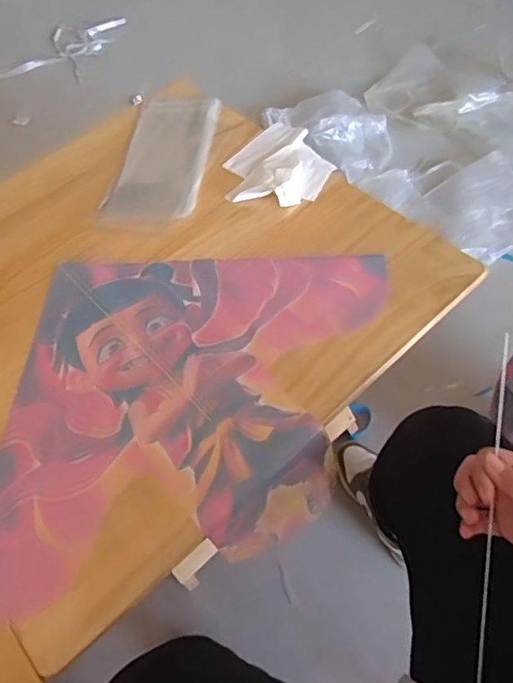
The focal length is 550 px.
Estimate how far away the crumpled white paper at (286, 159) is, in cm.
98.5
